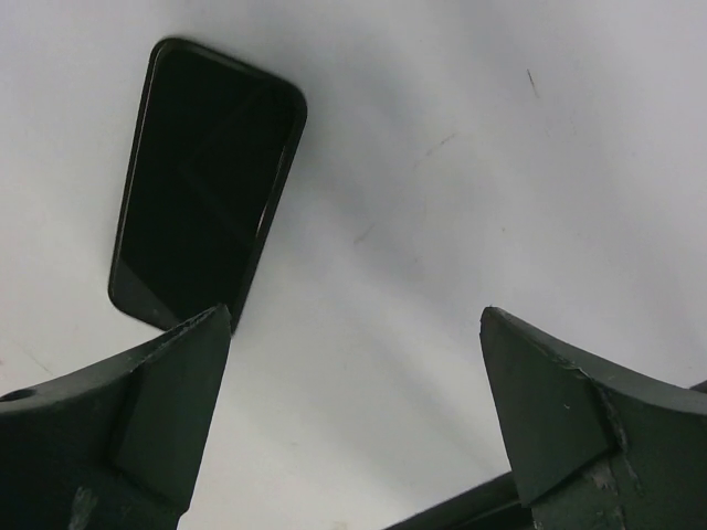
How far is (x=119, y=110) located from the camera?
0.218 meters

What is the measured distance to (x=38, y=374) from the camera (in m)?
0.290

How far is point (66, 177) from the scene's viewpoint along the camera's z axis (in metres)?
0.235

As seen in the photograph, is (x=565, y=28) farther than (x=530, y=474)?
Yes

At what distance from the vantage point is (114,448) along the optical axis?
0.079m

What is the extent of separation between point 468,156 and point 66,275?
0.241 meters

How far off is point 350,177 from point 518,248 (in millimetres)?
89

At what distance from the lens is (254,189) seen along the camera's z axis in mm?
216

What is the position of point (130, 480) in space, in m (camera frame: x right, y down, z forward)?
(-0.045, 0.042, 0.085)

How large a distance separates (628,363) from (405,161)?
6.09 inches

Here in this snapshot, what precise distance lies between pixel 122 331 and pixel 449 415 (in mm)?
205

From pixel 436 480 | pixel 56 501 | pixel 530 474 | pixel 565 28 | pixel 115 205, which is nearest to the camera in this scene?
pixel 56 501

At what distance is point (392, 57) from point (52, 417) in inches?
7.12

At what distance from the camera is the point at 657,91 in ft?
0.584

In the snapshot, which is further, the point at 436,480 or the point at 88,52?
the point at 436,480

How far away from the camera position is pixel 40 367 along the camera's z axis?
0.942 ft

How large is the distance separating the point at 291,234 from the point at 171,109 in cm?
8.3

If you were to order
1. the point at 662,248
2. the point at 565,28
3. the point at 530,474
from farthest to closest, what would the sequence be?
the point at 662,248 → the point at 565,28 → the point at 530,474

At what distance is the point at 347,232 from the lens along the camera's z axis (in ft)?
0.723

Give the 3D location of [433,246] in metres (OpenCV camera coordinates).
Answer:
(0.037, -0.011, 0.216)

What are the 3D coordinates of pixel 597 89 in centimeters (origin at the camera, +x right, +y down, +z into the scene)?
(10.1, -7.6, 18.1)

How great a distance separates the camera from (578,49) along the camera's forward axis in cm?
17.7

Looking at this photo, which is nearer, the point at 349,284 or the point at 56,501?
the point at 56,501
